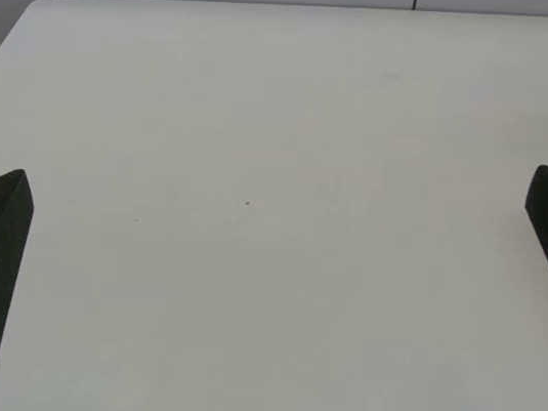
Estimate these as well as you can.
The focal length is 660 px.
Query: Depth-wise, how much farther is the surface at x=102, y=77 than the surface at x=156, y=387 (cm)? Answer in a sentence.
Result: That's about 23.6 cm.
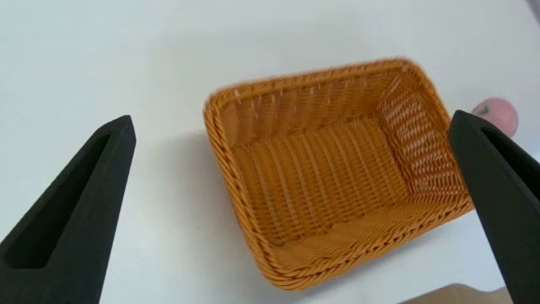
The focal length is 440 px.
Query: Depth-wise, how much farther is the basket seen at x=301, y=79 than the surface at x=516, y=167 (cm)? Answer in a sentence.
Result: That's about 36.6 cm.
